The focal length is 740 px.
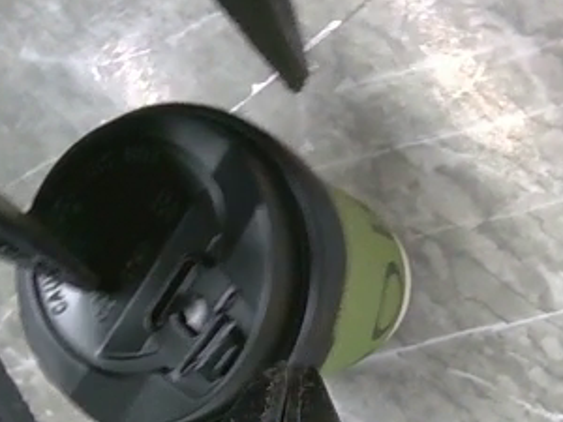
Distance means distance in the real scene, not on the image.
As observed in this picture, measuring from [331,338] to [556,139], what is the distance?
5.42 inches

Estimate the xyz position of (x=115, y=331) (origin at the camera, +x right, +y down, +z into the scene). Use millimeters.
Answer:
(-41, 30, 185)

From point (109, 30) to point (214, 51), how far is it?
5.2 cm

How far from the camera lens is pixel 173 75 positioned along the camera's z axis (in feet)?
1.071

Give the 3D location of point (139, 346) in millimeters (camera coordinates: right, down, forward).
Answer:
(-35, 33, 181)

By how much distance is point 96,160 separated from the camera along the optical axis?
0.195 m

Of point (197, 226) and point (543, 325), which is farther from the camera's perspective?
point (543, 325)

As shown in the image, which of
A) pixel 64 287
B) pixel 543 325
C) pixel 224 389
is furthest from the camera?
pixel 543 325

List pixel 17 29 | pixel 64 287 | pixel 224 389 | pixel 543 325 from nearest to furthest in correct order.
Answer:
pixel 224 389 → pixel 64 287 → pixel 543 325 → pixel 17 29

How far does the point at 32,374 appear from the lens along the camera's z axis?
0.336m

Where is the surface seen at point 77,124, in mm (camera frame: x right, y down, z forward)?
(-90, -38, 340)

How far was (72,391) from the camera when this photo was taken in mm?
188

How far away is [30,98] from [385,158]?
0.167 metres

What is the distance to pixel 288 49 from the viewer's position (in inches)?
7.36

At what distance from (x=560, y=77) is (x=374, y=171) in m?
0.077

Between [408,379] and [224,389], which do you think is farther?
[408,379]

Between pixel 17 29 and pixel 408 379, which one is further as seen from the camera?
pixel 17 29

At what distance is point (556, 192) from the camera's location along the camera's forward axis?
27.2cm

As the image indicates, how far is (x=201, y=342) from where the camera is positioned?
0.174m

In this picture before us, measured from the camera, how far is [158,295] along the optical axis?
18.1cm

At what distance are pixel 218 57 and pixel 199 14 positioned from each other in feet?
0.069

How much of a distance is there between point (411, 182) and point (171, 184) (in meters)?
0.131

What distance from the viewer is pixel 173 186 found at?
18.4 centimetres
